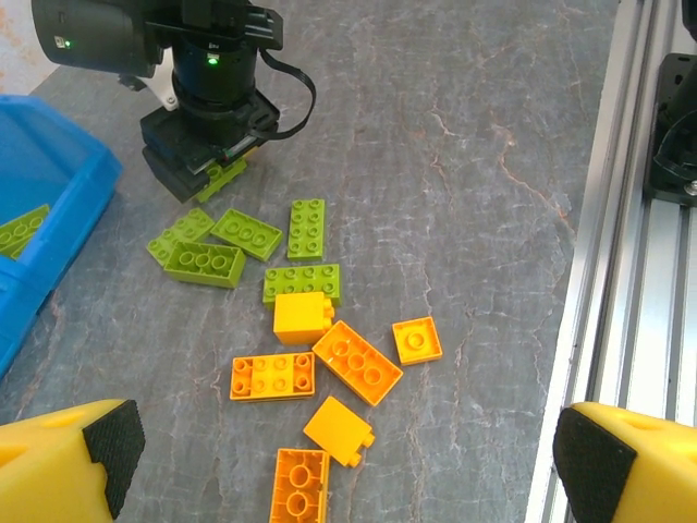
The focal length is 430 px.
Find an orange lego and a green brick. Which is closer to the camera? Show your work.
Orange lego: pixel (352, 359), depth: about 32.1 cm
Green brick: pixel (243, 231), depth: about 40.4 cm
Depths: 32.1 < 40.4
Closer: orange lego
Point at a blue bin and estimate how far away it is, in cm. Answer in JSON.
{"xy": [54, 163], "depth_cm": 44.3}
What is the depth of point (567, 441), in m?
0.09
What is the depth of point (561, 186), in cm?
39.8
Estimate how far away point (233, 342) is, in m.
0.36
